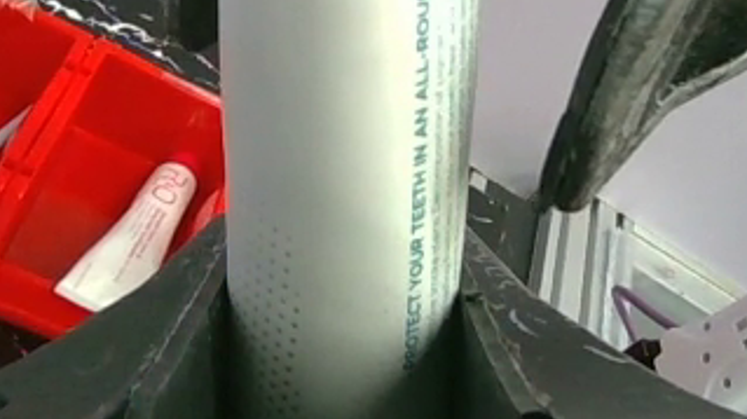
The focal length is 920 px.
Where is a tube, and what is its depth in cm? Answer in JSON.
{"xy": [347, 15], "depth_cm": 8.6}
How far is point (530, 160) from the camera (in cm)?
87.8
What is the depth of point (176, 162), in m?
0.62
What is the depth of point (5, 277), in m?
0.49
